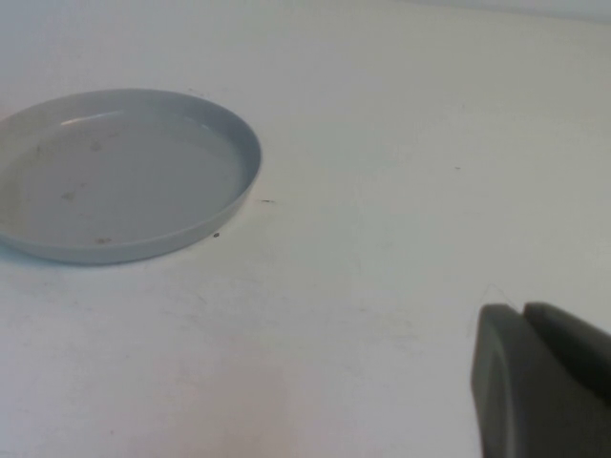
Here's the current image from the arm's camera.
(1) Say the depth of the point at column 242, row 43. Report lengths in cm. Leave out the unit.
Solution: 63.3
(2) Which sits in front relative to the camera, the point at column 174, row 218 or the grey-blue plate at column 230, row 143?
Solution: point at column 174, row 218
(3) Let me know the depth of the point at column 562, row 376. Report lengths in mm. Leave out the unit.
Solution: 87
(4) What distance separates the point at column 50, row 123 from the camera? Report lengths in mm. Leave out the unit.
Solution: 459
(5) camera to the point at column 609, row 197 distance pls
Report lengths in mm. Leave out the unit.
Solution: 447
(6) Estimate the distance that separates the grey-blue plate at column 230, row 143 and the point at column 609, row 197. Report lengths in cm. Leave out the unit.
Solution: 29.6
